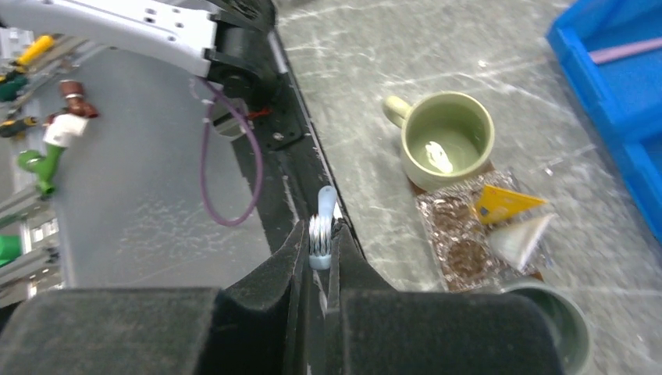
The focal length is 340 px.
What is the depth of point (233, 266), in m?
0.502
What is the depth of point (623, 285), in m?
0.378
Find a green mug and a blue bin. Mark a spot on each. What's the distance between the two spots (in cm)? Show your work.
Green mug: at (446, 134), depth ≈ 42.4 cm
Blue bin: at (617, 26), depth ≈ 42.3 cm
Offset in the image plane ≈ 25.6 cm
Depth offset = 42.4 - 42.3 = 0.1 cm
Straight-line distance = sqrt(offset in the image plane^2 + depth offset^2) = sqrt(25.6^2 + 0.1^2) = 25.6 cm
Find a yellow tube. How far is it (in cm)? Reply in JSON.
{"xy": [44, 42], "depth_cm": 68.9}
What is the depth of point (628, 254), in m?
0.382
